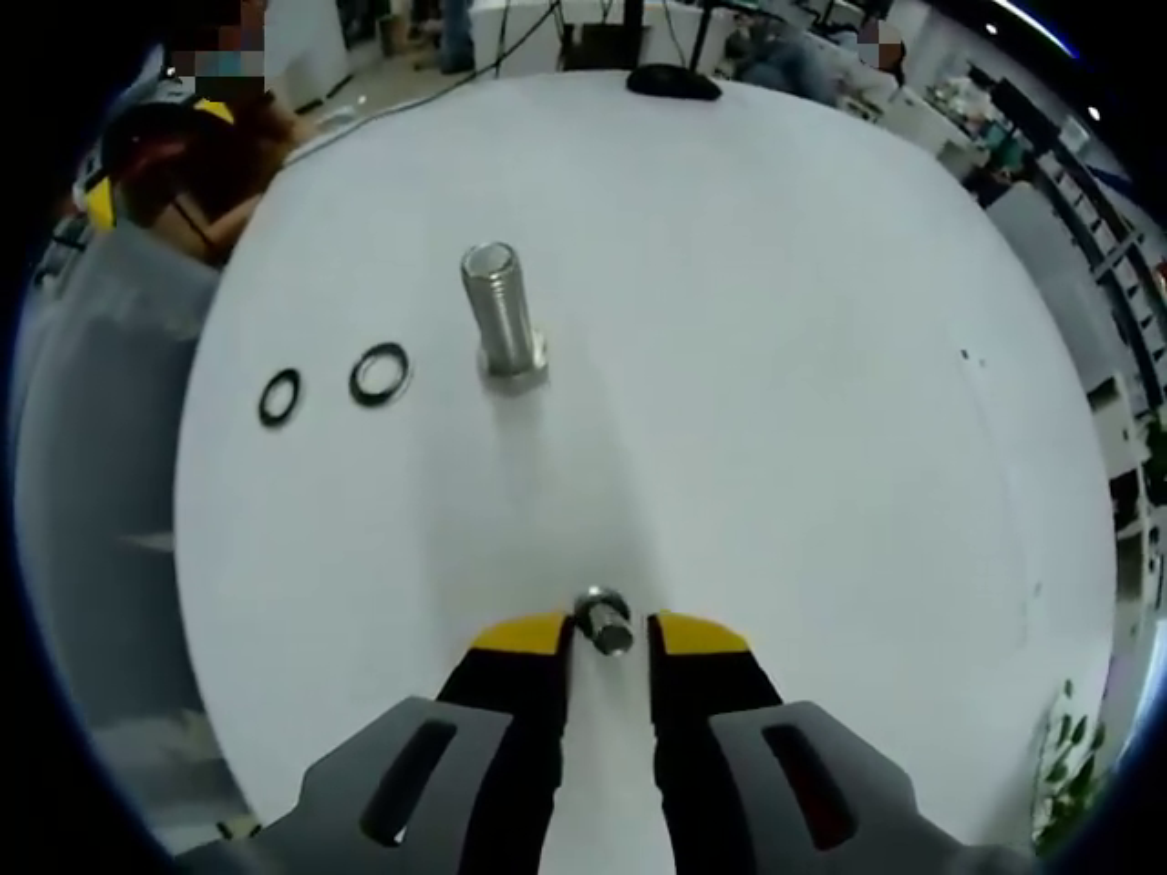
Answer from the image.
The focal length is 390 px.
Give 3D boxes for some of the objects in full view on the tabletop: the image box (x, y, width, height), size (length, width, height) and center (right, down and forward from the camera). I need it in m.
- large silver bolt: [461, 242, 86, 152]; [0.028, 0.020, 0.066]; [-0.030, -0.042, 0.140] m

